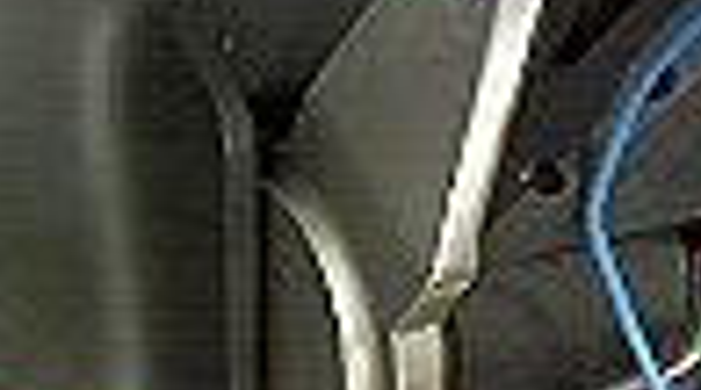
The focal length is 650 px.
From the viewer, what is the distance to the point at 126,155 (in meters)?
0.216

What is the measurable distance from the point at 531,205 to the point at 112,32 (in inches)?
5.74

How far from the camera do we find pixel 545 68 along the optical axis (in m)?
0.159

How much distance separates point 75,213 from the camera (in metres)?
0.213

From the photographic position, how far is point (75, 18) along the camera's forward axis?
211 millimetres

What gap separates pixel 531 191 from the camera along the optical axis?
0.164 m

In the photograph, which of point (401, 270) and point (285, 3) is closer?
point (401, 270)

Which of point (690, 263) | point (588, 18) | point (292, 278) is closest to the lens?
point (588, 18)

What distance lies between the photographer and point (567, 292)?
0.691 feet

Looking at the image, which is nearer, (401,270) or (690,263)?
(401,270)

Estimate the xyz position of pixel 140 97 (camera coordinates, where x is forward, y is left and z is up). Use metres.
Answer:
(0.215, 0.070, 0.033)

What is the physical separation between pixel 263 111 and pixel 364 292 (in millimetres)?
124

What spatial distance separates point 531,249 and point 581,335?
1.89 inches

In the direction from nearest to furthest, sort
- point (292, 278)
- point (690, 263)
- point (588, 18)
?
point (588, 18), point (292, 278), point (690, 263)

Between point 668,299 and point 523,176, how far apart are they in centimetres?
11.5

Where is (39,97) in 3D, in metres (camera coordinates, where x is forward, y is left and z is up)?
(0.205, 0.101, 0.032)

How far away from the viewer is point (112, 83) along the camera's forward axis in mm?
215

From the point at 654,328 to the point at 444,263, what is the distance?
0.113 meters

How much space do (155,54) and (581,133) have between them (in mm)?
135

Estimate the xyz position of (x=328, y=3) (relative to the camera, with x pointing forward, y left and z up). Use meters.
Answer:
(0.304, 0.011, 0.087)

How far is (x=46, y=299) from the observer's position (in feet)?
0.684

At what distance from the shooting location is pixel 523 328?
201 millimetres

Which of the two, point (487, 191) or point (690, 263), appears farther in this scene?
point (690, 263)
